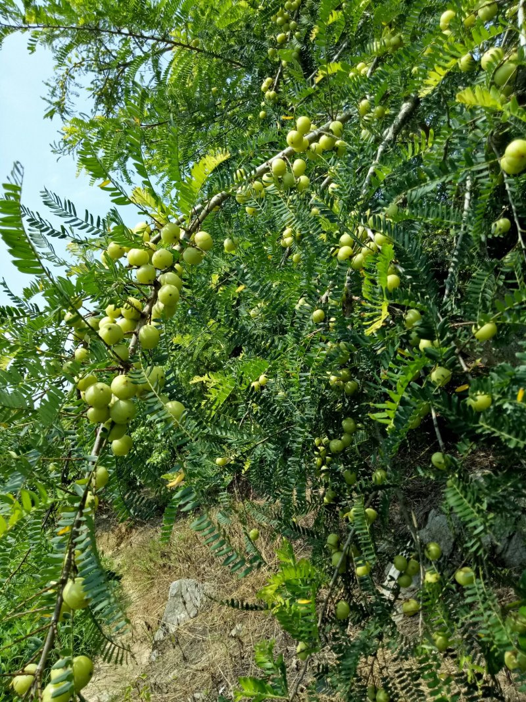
How far is the gray rock near <181, 605> to the twig near <459, 241>? (in feet) Leave out the unit.
=> 6.6
Test: the twig near <459, 241> width greater than 0.06 feet? (yes/no)
=> No.
Looking at this photo, what's the depth of the twig near <459, 241>? (in feet) Leave out the unit.
=> 2.1
What is the distance between the camera and the gray rock near <181, 605>? (in feet) Leave out the unit.
=> 7.1
